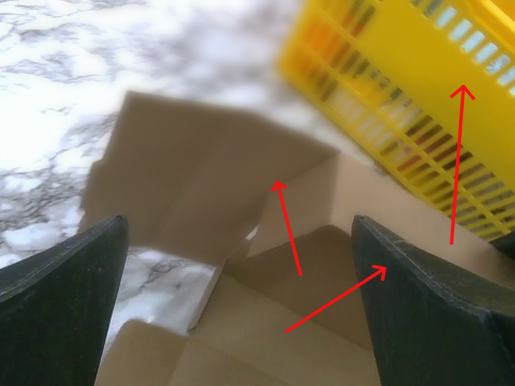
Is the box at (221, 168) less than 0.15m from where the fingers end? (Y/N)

Y

